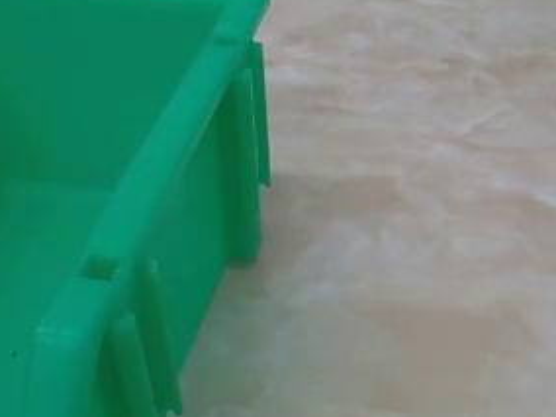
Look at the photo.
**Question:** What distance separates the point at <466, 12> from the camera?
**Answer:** 15.6 in

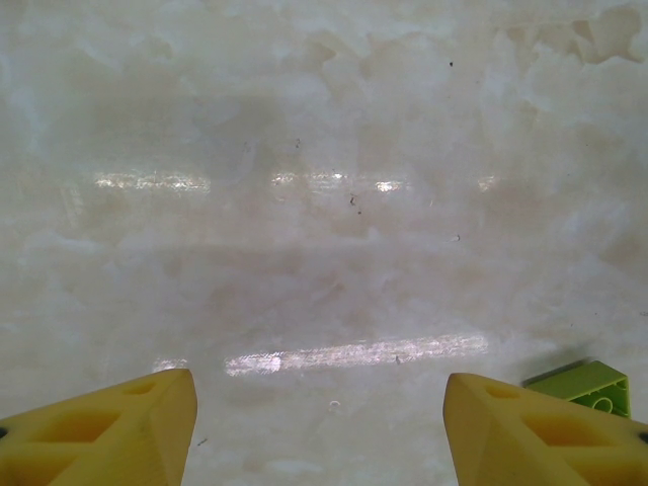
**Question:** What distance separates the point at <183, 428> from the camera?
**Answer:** 3.5 in

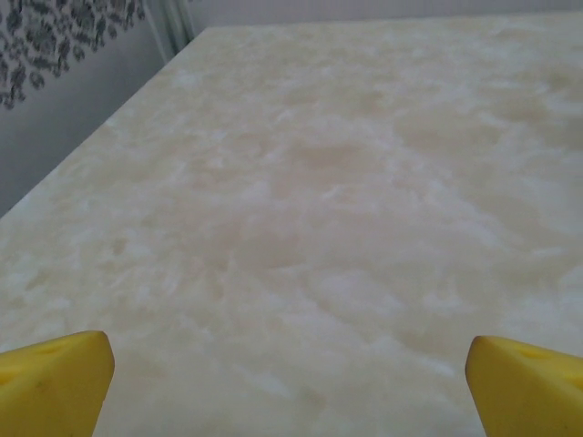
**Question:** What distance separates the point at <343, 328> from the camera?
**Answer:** 6.5 in

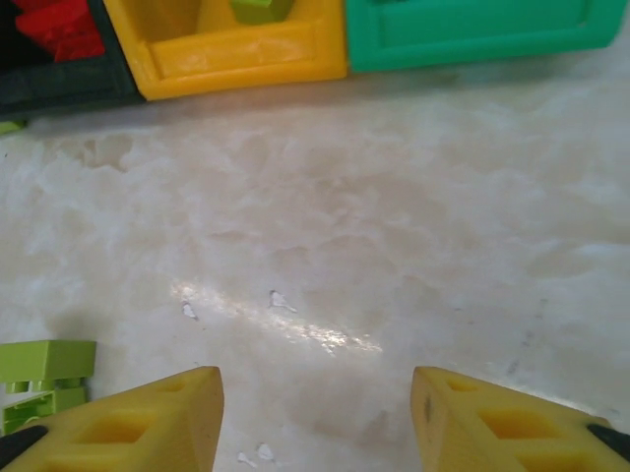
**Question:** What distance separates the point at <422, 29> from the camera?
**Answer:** 7.3 in

